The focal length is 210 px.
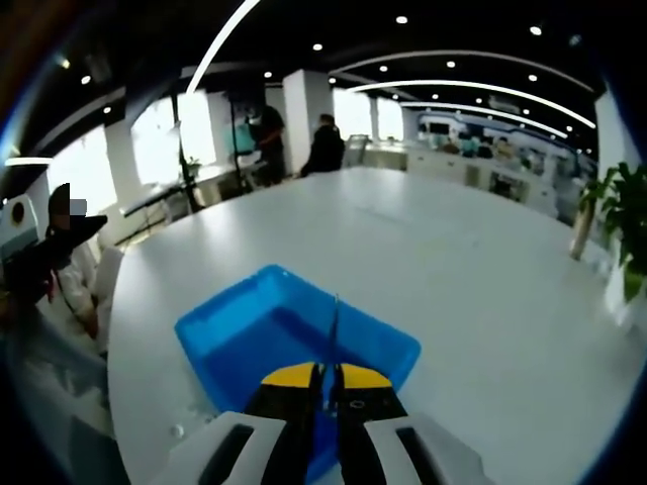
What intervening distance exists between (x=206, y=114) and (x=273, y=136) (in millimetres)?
2221

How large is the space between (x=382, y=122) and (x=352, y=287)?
556.5cm

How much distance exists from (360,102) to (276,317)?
535.2cm

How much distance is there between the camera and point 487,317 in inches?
7.56

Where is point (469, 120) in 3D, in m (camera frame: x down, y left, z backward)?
(-3.320, -3.439, -3.448)

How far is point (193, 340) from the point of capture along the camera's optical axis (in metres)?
0.159

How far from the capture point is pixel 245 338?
0.199 meters

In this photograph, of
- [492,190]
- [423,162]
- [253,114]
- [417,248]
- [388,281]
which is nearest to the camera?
[388,281]

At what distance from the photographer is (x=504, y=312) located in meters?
0.191

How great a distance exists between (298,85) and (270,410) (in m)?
4.142

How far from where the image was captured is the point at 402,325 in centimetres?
20.6

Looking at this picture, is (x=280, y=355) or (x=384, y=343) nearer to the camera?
(x=384, y=343)

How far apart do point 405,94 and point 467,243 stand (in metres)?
5.590

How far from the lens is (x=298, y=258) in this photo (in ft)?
1.100

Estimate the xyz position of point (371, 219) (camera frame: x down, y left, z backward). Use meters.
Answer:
(-0.085, -0.098, -0.445)

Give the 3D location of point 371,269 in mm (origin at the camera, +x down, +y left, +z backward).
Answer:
(14, -64, -296)

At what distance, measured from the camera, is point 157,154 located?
2.473m

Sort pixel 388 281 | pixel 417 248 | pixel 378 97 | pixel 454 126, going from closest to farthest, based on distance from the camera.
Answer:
pixel 388 281
pixel 417 248
pixel 454 126
pixel 378 97

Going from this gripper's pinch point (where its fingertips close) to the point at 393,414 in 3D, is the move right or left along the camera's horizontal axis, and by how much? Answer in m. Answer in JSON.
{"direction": "right", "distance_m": 0.019}

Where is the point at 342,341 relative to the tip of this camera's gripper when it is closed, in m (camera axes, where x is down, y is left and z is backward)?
(0.010, -0.011, -0.054)

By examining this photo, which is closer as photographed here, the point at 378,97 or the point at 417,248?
the point at 417,248

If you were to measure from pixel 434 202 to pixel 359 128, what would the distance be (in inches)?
185.73

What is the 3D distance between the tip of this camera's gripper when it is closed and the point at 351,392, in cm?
5.3

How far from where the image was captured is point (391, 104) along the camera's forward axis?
168.22 inches

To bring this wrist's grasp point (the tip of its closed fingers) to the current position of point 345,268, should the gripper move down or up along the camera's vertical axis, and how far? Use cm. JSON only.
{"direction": "up", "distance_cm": 4.9}

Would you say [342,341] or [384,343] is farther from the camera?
[342,341]

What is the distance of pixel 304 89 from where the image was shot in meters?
2.772
